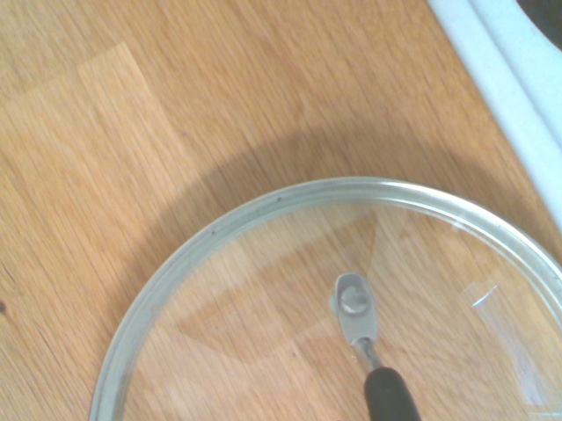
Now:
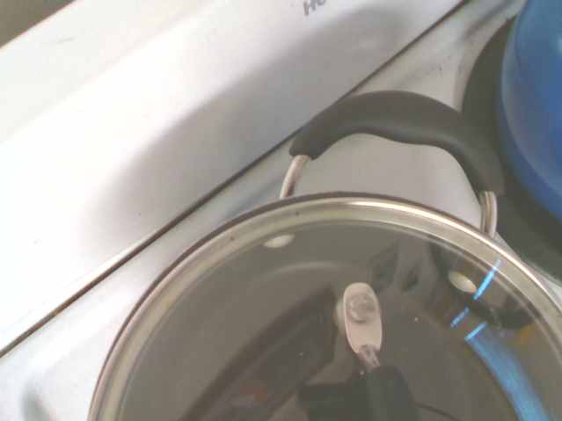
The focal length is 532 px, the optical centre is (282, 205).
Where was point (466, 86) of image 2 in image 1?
out of view
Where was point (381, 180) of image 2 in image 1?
out of view
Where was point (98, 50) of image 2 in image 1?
out of view
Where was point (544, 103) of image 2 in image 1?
out of view
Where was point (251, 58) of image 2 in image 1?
out of view
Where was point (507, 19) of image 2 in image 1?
out of view
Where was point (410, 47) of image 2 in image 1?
out of view
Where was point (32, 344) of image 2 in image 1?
out of view
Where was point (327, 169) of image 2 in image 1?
out of view
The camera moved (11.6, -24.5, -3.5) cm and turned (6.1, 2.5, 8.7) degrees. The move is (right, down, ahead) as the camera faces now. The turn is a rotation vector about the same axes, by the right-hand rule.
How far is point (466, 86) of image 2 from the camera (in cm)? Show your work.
Match in image 1: out of view, so can't triangulate
Estimated depth ≈ 29.8 cm
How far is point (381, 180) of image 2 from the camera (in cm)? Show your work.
Match in image 1: out of view, so can't triangulate
Estimated depth ≈ 28.6 cm
